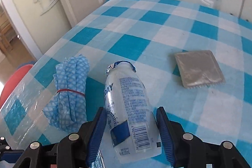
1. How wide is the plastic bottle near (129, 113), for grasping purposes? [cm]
3.8 centimeters
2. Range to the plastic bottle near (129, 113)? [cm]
10.2 centimeters
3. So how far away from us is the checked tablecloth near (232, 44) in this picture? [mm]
209 millimeters
